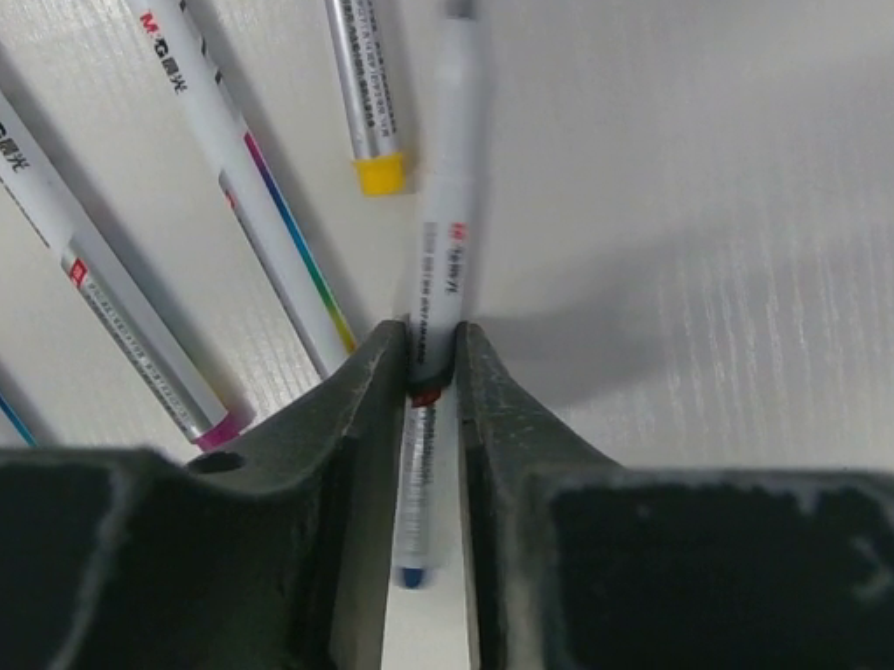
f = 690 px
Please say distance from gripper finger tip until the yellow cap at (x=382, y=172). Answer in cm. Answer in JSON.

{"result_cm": 4.2}

